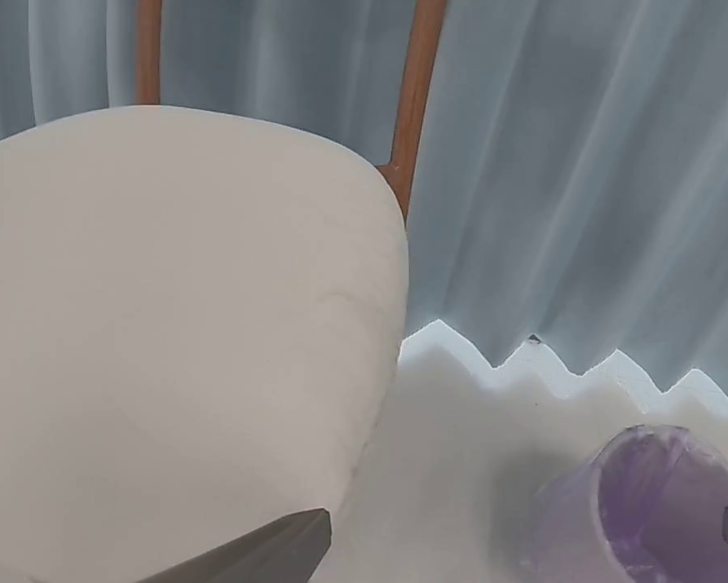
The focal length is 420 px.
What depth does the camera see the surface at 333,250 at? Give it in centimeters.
~23.8 centimeters
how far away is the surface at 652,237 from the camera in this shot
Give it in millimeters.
~503 millimeters
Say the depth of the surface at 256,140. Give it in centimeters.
~34.9 centimeters
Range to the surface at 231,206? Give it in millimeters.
~264 millimeters
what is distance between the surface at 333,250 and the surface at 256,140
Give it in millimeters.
~167 millimeters
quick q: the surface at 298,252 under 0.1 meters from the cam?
no
